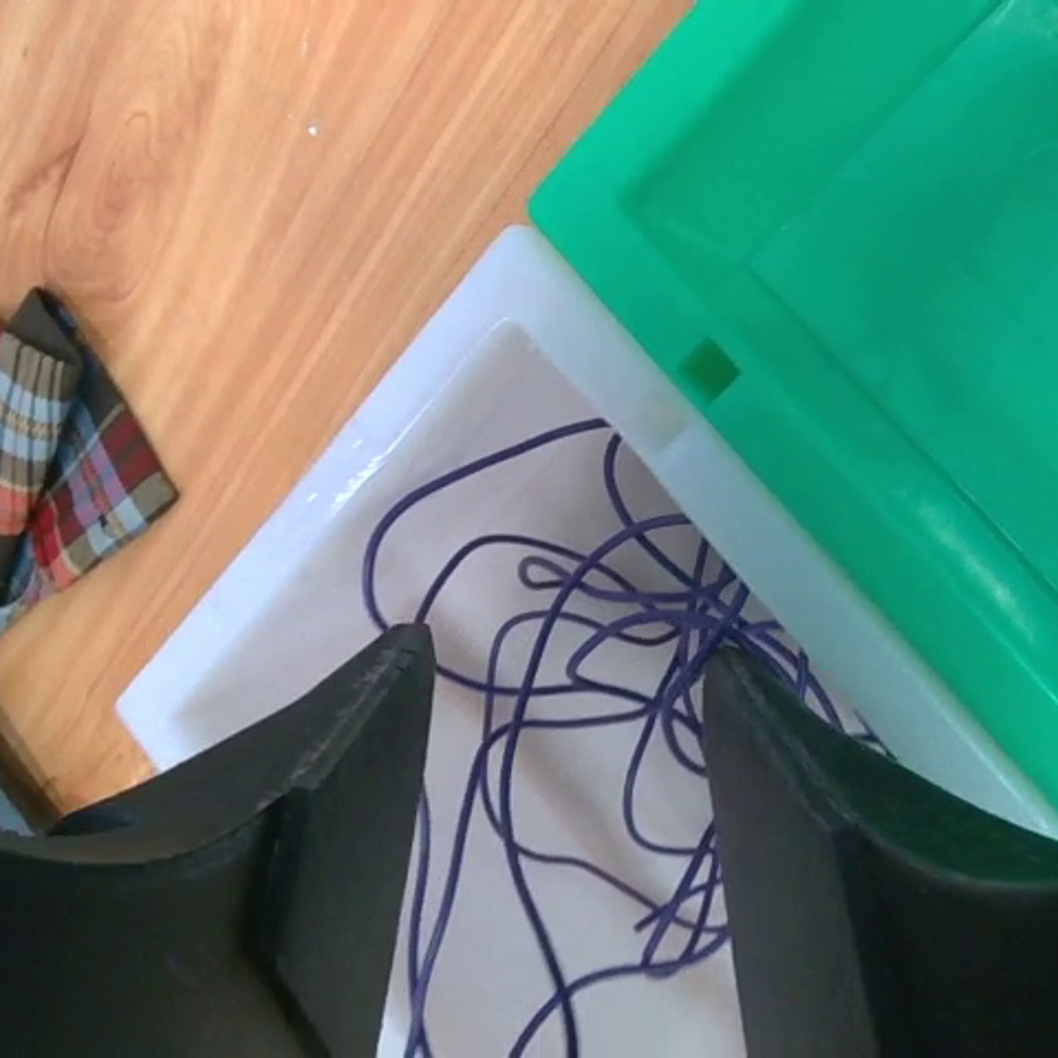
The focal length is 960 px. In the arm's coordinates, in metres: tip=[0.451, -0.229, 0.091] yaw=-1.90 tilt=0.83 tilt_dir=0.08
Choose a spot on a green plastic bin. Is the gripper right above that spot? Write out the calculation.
Green plastic bin: pixel (1037, 254)
Spot straight below the gripper: (688, 590)
Gap right in the picture ≈ 0.064 m
Gap up in the picture ≈ 0.068 m
Picture right, in the arm's axes = (cos(yaw), sin(yaw)) = (cos(-1.90), sin(-1.90)) = (-0.323, -0.946)
Picture up, in the arm's axes = (-sin(yaw), cos(yaw)) = (0.946, -0.323)
Move = gap right · picture right + gap up · picture up = 0.064 · (-0.323, -0.946) + 0.068 · (0.946, -0.323) = (0.044, -0.083) m
Goal = tip + move = (0.451, -0.229) + (0.044, -0.083) = (0.495, -0.312) m
Distance to move = √(0.044² + (-0.083)²) = 0.094 m
Lined up (within 0.02 m)? 0.094 ≥ 0.02, so no
